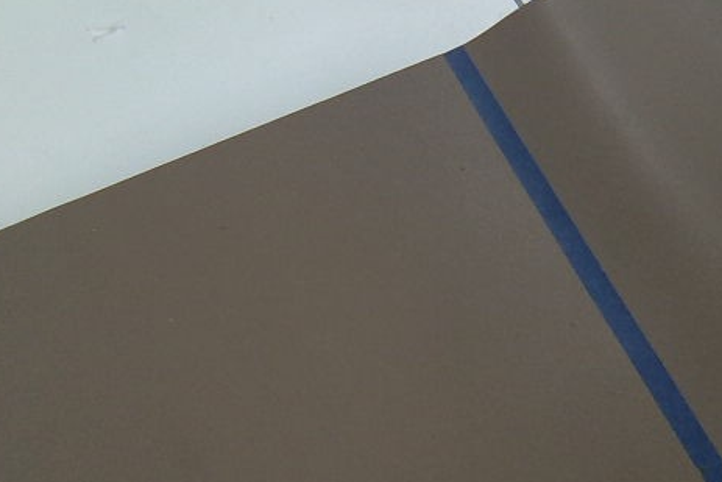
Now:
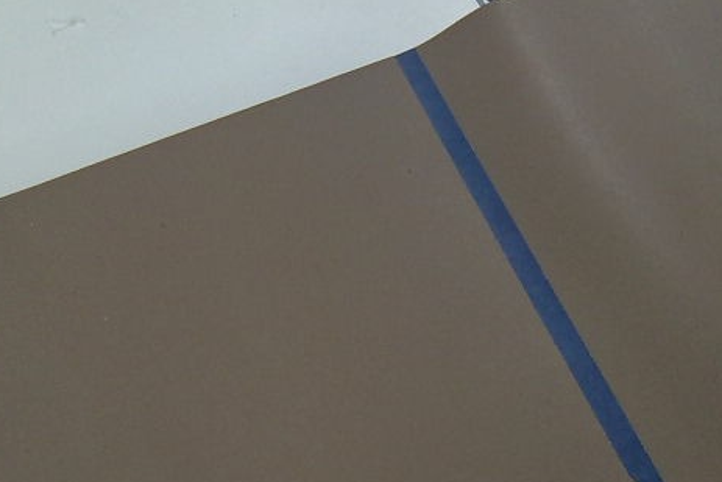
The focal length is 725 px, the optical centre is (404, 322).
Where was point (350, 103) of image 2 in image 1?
[401, 103]
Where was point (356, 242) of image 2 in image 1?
[412, 239]
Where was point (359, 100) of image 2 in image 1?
[410, 99]
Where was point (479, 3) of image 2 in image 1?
[517, 1]
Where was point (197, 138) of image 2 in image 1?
[251, 140]
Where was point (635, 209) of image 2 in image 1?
[689, 201]
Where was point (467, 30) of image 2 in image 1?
[514, 27]
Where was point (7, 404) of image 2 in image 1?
[77, 405]
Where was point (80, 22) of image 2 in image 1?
[122, 30]
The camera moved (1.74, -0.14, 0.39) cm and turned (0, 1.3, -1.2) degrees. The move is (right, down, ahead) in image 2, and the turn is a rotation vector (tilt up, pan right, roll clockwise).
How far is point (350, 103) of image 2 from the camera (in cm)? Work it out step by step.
Same point in image 1: (401, 103)
Lens distortion: small
With the camera's turn undone = (401, 103) rotated by (0, -1.3, 1.2) degrees = (389, 103)
Disparity in x = 389 - 350 = 39 px
Pixels from centre = 389 - 404 = -15 px
Depth = (focal length · move right - pixels from centre · move ahead) / disparity = (725 · 1.74 - (-15) · 0.39) / 39 = (1261.5 - (-5.85)) / 39 = 1267.35 / 39 = 32.5 cm
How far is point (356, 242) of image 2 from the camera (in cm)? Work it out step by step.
Same point in image 1: (412, 239)
Lens distortion: small
With the camera's turn undone = (412, 239) rotated by (0, -1.3, 1.2) degrees = (397, 239)
Disparity in x = 397 - 356 = 41 px
Pixels from centre = 397 - 404 = -7 px
Depth = (focal length · move right - pixels from centre · move ahead) / disparity = (725 · 1.74 - (-7) · 0.39) / 41 = (1261.5 - (-2.73)) / 41 = 1264.23 / 41 = 30.8 cm
